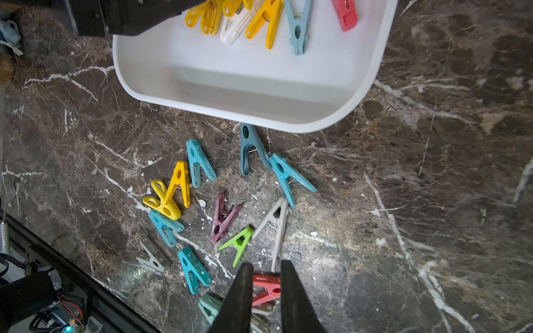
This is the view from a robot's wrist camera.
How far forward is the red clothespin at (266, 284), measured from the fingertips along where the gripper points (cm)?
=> That'd be 6.7 centimetres.
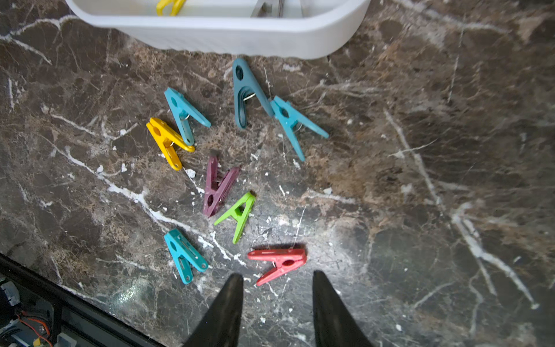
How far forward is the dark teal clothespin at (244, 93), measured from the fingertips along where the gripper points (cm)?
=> That'd be 12.7 centimetres.
